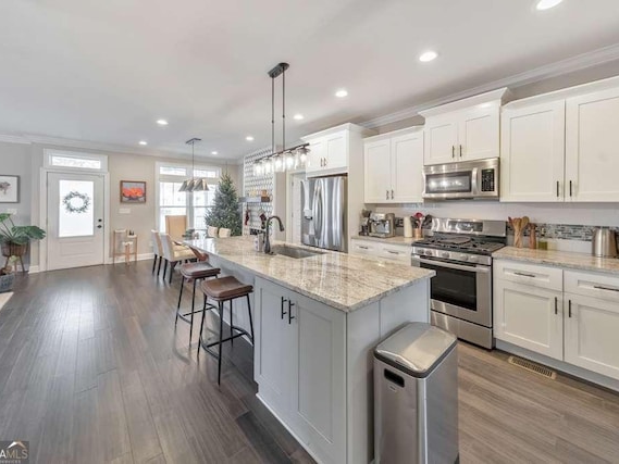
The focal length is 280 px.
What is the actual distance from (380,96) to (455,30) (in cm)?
128

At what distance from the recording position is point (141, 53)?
2489 millimetres

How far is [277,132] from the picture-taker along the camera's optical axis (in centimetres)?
504

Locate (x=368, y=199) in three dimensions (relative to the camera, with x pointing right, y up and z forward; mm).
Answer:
(859, 477, 4142)

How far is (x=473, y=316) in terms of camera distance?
273cm

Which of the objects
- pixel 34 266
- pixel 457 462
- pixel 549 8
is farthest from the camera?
pixel 34 266

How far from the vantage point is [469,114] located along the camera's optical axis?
9.88 ft

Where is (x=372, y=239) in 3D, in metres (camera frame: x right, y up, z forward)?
(0.83, -0.10, 3.70)

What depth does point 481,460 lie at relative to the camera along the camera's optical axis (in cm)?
153

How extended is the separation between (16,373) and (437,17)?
421 centimetres

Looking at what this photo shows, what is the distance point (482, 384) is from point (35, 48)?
459cm

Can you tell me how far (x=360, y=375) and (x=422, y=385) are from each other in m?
0.30

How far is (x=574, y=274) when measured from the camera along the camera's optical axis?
219 centimetres

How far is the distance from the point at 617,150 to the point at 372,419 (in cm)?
276

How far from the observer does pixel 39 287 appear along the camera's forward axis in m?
4.57

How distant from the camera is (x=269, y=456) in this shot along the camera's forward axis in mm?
1549

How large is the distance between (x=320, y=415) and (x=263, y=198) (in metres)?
5.51

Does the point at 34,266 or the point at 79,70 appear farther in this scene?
the point at 34,266

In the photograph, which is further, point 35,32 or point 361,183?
point 361,183

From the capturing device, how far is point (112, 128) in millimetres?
4925

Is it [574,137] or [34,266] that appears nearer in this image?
[574,137]

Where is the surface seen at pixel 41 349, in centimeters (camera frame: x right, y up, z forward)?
(-251, -110, 263)

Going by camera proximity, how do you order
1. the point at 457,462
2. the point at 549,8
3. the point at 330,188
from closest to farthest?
the point at 457,462 < the point at 549,8 < the point at 330,188
